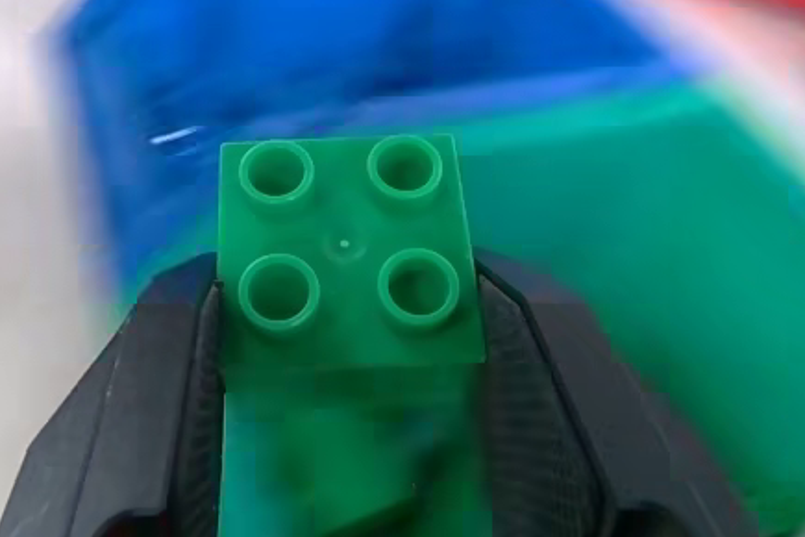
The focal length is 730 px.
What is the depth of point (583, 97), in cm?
18.8
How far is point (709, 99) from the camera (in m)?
0.194
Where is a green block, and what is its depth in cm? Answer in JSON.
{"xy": [345, 269], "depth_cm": 8.9}
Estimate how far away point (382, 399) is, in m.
0.090
